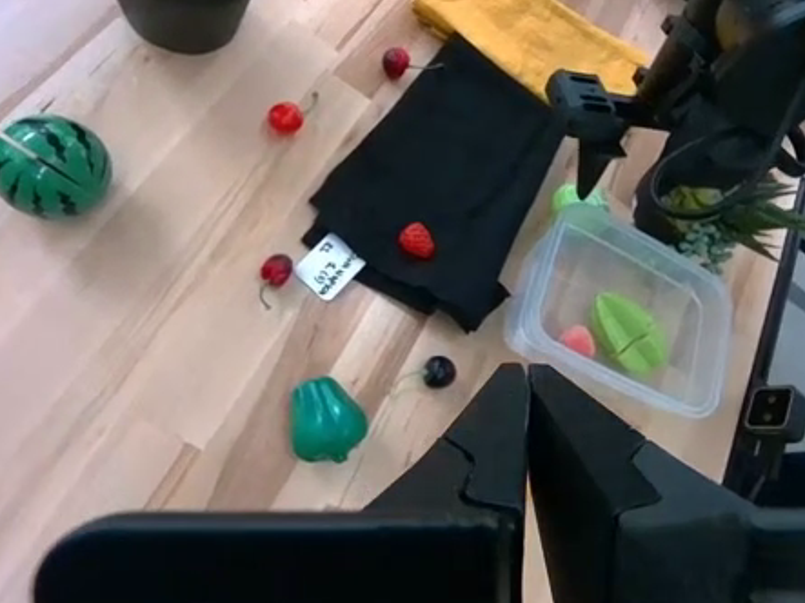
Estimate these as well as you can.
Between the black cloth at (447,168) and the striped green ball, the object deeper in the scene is the black cloth.
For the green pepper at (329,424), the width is 4.8 centimetres.
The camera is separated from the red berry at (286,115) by 44.0 centimetres.
